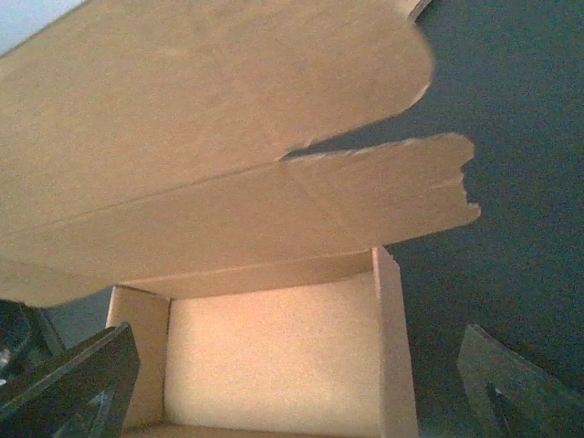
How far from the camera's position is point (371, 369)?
20.2cm

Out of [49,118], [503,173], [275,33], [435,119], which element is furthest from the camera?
[435,119]

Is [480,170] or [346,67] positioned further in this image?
[480,170]

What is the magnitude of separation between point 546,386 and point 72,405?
0.09 metres

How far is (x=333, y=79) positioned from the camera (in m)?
0.07

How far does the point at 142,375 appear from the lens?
24.0 cm

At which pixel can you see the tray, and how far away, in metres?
(275, 365), 0.227 metres

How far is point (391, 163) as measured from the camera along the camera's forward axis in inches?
3.96

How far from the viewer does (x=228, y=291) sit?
0.812 feet

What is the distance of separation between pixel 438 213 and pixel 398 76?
6.9 cm

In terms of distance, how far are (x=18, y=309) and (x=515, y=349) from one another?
1.452 feet

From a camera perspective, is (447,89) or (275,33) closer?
(275,33)

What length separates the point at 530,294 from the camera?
20.6 cm

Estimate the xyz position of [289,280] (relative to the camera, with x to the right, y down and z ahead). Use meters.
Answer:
(0.001, 0.038, 0.222)

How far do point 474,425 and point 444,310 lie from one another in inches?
2.45

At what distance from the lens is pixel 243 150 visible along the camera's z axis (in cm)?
9.6

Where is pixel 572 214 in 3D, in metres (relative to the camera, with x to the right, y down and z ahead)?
(0.174, -0.003, 0.217)

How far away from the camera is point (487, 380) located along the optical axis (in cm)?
8.2
